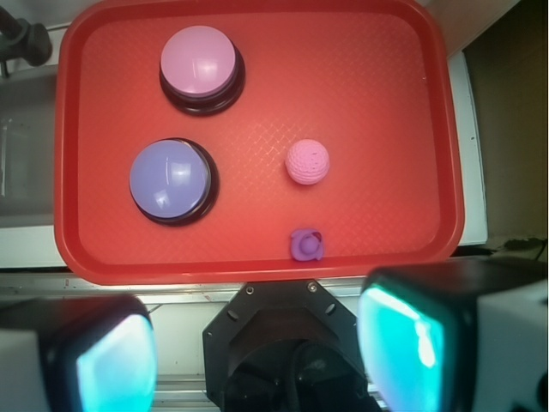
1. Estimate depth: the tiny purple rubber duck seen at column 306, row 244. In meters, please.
0.273 m
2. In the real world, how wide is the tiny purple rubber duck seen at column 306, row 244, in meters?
0.032 m
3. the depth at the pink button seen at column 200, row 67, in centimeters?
26.8 cm
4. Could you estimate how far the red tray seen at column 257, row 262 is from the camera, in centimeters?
28.3 cm
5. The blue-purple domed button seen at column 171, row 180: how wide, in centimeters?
7.6 cm
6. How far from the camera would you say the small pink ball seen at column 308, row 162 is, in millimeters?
267 mm
